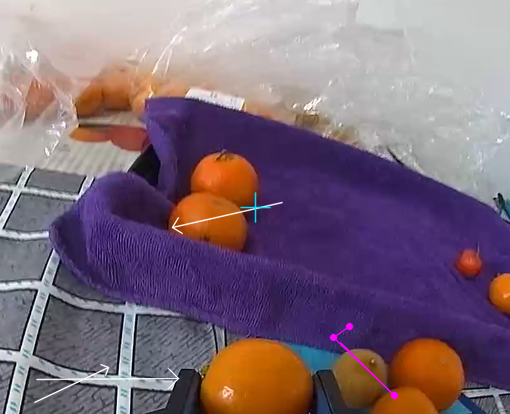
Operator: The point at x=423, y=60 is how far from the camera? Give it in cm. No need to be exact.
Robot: 45 centimeters
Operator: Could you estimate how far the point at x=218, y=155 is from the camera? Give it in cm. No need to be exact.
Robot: 23 centimeters
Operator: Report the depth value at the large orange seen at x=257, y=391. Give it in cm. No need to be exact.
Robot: 9 centimeters
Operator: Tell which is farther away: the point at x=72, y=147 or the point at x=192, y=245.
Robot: the point at x=72, y=147
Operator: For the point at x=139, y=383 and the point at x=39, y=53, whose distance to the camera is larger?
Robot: the point at x=39, y=53
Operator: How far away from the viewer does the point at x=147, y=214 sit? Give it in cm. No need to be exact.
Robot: 19 centimeters
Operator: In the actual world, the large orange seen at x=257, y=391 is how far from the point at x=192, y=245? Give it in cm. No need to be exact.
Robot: 8 centimeters
